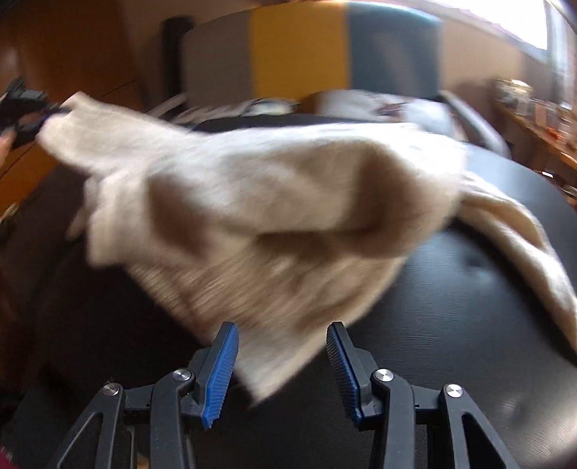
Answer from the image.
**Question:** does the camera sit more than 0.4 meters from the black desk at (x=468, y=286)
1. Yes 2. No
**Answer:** 2.

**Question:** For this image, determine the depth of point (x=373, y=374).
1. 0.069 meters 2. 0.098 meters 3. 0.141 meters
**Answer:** 1.

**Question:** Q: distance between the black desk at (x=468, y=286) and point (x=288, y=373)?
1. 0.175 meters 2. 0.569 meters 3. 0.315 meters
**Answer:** 1.

